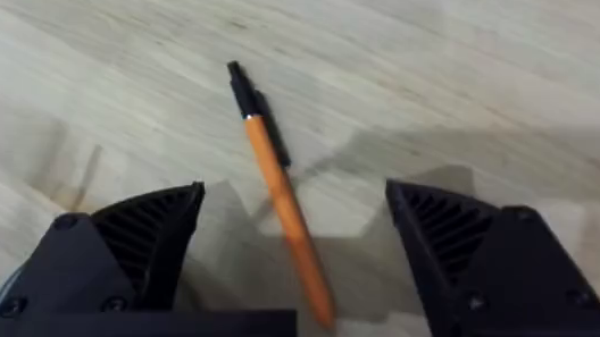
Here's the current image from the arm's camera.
The distance separating the pale wood-grained table at pixel (468, 60) and the orange black-tipped pen at pixel (277, 190) is roughly 114 mm.
Along the camera's viewing axis, the pale wood-grained table at pixel (468, 60) is 203 mm out.
The orange black-tipped pen at pixel (277, 190) appears at a camera distance of 214 mm.
The camera sees the surface at (53, 152) at a depth of 258 mm.
The surface at (313, 24) appears at a camera distance of 222 mm.
Out of the surface at (205, 107) and the surface at (580, 52), the one further from the camera is the surface at (205, 107).
The distance between the lens and the surface at (342, 249) is 214 mm.
